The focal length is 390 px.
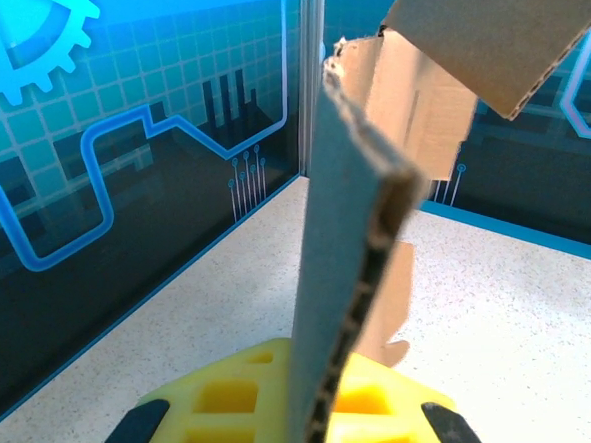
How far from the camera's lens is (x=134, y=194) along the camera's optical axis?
578 mm

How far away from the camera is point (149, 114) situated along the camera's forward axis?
22.09 inches

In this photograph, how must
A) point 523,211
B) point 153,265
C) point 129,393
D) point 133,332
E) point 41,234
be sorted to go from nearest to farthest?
point 41,234
point 129,393
point 133,332
point 153,265
point 523,211

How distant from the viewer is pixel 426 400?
0.064m

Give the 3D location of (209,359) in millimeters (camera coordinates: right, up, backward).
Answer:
(-121, -194, -547)

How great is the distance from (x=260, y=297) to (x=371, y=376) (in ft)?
1.921

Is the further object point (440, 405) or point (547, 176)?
point (547, 176)

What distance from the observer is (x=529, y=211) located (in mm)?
793

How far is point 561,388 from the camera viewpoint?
0.511m

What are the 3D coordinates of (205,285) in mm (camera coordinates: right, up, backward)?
(-155, -110, -668)

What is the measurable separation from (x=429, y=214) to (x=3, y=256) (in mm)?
745

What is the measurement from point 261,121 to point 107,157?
1.188 feet

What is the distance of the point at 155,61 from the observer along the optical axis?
0.544 m

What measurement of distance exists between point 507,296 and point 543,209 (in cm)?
24.6

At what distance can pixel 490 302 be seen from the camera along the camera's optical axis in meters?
0.633

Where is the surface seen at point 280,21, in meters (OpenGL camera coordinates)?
(-0.030, 0.396, -0.762)

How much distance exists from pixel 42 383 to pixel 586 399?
0.713m

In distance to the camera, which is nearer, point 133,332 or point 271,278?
point 133,332

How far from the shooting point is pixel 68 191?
487mm

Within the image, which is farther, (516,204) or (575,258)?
(516,204)

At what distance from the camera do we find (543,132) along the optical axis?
71.2cm

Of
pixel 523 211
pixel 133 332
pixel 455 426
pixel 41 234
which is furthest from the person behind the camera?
pixel 523 211

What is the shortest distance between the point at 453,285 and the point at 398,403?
65.8cm
